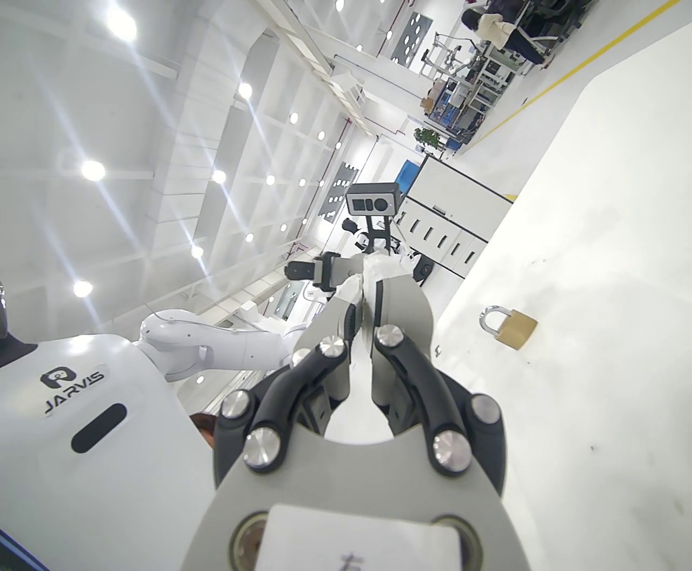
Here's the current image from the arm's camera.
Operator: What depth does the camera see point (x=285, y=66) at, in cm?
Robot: I'd say 395.3 cm.
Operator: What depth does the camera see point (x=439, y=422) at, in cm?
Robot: I'd say 6.4 cm.
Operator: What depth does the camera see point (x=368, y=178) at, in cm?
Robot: I'd say 660.1 cm.
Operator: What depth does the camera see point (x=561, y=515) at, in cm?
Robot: I'd say 17.9 cm.
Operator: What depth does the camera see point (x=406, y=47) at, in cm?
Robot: I'd say 573.1 cm.
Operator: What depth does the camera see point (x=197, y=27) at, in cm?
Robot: I'd say 252.6 cm.
